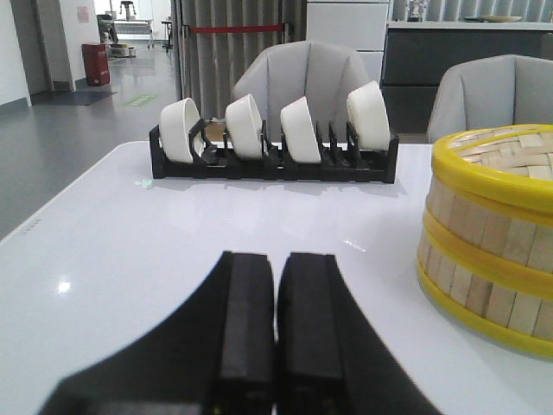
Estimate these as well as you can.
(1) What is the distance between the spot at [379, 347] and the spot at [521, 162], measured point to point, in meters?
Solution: 0.323 meters.
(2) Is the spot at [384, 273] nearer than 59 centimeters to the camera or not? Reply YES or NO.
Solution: YES.
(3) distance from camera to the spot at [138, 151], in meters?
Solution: 0.844 meters.
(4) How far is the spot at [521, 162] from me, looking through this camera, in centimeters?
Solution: 34.6 centimeters.
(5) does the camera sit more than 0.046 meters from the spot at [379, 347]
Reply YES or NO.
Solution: YES.
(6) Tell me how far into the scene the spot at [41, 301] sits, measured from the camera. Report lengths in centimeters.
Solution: 40.9 centimeters.
